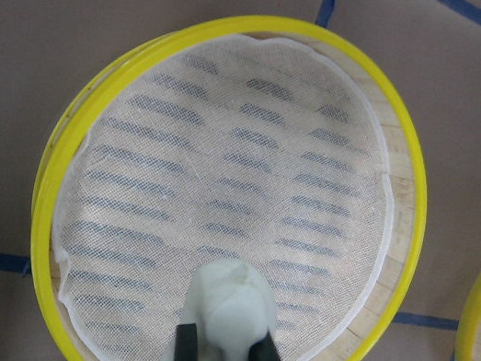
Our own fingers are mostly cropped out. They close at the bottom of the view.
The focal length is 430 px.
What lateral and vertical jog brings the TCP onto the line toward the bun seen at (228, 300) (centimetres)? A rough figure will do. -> right 0, then up 2
